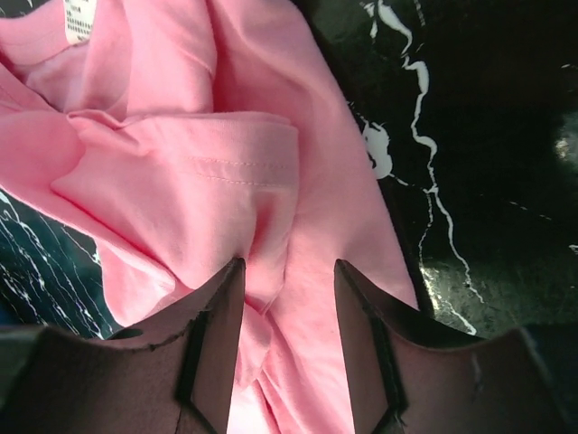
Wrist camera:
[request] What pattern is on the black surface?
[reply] Marbled
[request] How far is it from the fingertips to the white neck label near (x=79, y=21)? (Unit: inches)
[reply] 6.0 inches
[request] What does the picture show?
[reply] A gripper's two dark fingers are over a crumpled pink garment on a shiny black surface with white veins.
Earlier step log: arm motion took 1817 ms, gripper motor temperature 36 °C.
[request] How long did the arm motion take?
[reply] The arm motion took 1817 ms.
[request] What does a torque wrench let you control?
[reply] It lets you control how much turning force is applied when tightening a fastener.
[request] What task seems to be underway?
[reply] Picking up or folding a garment
